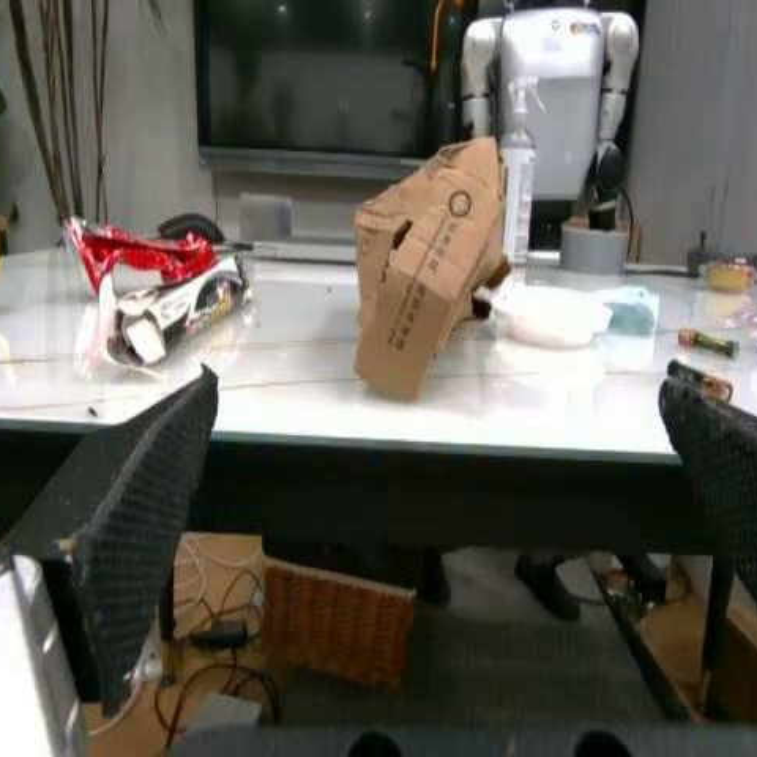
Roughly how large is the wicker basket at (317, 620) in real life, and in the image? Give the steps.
Real size ≈ 29.0 cm
Endpoints: (265, 609), (407, 641)
Size in the image = √((407 - 265)² + (641 - 609)²) = 146 px
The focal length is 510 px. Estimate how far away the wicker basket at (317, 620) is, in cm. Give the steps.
Depth = focal length · real size / size in the image = 510 · 29.0 / 146 = 101.3 cm
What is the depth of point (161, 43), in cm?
240.8
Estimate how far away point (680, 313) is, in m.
0.527
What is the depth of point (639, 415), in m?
0.267
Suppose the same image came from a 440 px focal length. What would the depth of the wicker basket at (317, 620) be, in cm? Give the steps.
Depth = focal length · real size / size in the image = 440 · 29.0 / 146 = 87.4 cm
